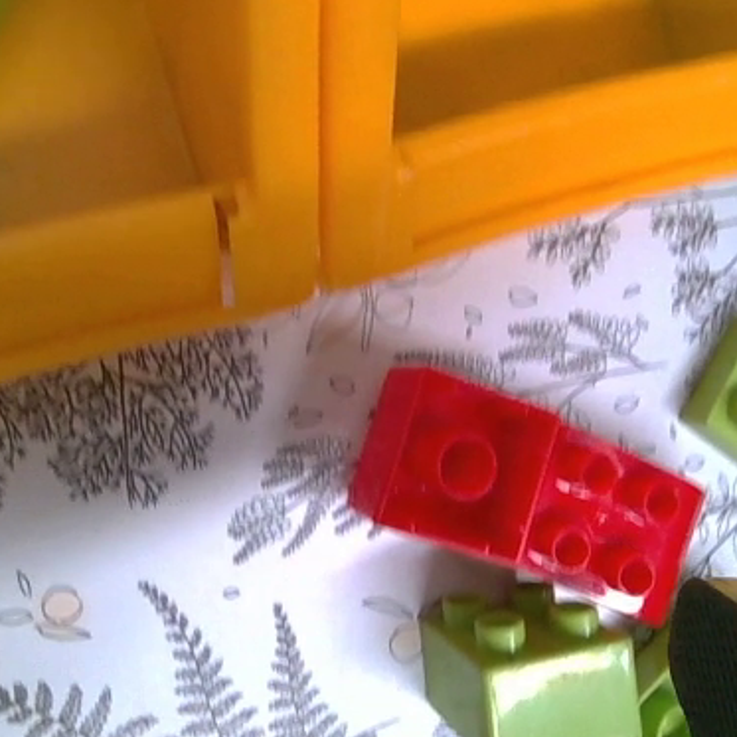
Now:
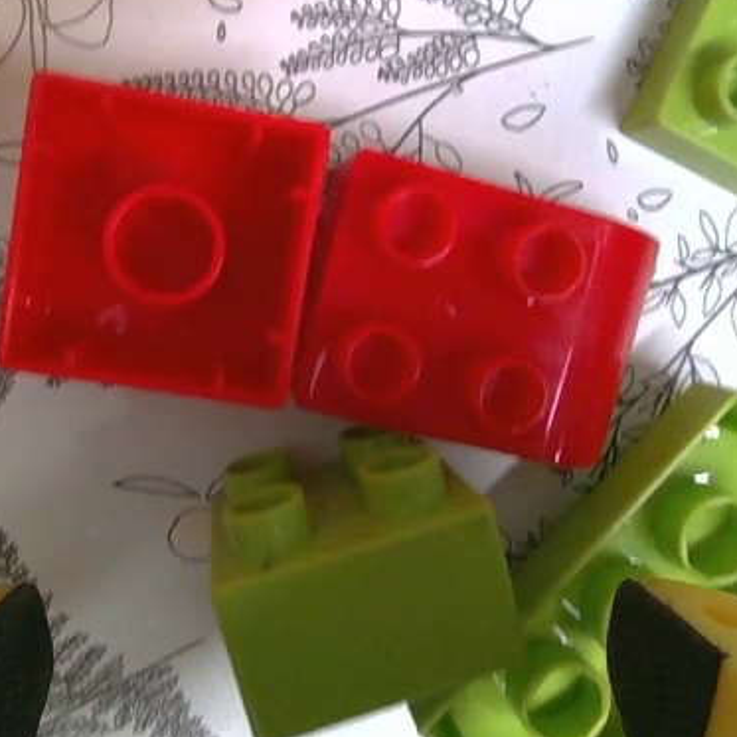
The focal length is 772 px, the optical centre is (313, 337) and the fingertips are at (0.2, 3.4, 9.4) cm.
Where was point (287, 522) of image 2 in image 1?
[517, 634]
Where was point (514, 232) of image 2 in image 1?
[642, 483]
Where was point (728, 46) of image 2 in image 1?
out of view
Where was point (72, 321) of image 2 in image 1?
[412, 502]
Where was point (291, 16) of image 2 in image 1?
[507, 328]
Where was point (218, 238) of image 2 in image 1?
[494, 466]
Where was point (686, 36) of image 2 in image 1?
[725, 376]
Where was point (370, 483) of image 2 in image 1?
[558, 616]
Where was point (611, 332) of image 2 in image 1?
[682, 546]
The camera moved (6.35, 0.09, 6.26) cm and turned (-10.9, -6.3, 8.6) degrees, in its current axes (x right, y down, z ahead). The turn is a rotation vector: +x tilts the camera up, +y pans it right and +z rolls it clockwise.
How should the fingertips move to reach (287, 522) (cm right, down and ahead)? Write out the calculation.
In image 1: (517, 634)
Lens distortion: small
Corrected for the turn = (517, 634) rotated by (10.9, 6.3, -8.6) degrees = (630, 444)
Disparity in x = 630 - 287 = 343 px
Pixels from centre = 630 - 313 = 317 px
Depth = (focal length · move right - pixels from centre · move ahead) / disparity = (772 · 6.35 - 317 · 6.26) / 343 = (4902.2 - 1984.42) / 343 = 2917.78 / 343 = 8.5 cm
Right of the camera = (x - centre x) · depth / focal length = (287 - 313) · 8.5 / 772 = -0.3 cm
Down from the camera = (y - centre y) · depth / focal length = (522 - 337) · 8.5 / 772 = 2.0 cm
From the fingertips = (right, down, depth) - fingertips = (-0.3, 2.0, 8.5) - (0.2, 3.4, 9.4) = (-0.5, -1.4, -0.9) cm
Would closing now pinch that exact spot? maybe
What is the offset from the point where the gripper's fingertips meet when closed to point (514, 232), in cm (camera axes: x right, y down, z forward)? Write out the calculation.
In image 1: (642, 483)
Lens distortion: small
Corrected for the turn = (642, 483) rotated by (10.9, 6.3, -8.6) degrees = (751, 279)
Disparity in x = 751 - 514 = 237 px
Pixels from centre = 751 - 313 = 438 px
Depth = (focal length · move right - pixels from centre · move ahead) / disparity = (772 · 6.35 - 438 · 6.26) / 237 = (4902.2 - 2741.88) / 237 = 2160.32 / 237 = 9.1 cm
Right of the camera = (x - centre x) · depth / focal length = (514 - 313) · 9.1 / 772 = 2.4 cm
Down from the camera = (y - centre y) · depth / focal length = (232 - 337) · 9.1 / 772 = -1.2 cm
From the fingertips = (right, down, depth) - fingertips = (2.4, -1.2, 9.1) - (0.2, 3.4, 9.4) = (2.2, -4.6, -0.3) cm
Would closing now pinch that exact spot? no
